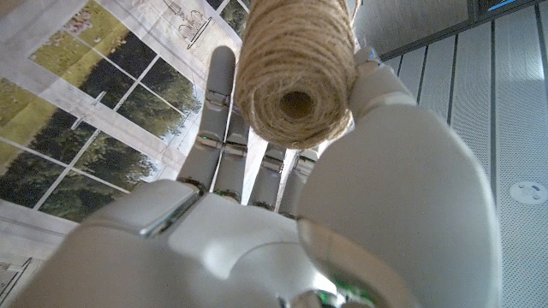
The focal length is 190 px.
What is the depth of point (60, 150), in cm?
33.3
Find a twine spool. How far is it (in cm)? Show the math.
Location: (295, 68)
Edge pixels: (236, 74), (354, 74)
Span in pixels = 354 - 236 = 118 px
True span: about 5.5 cm
Depth = focal length * true span / span in pixels = 190 * 5.5 / 118 = 8.9 cm
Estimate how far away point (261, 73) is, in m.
0.085
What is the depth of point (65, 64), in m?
0.336
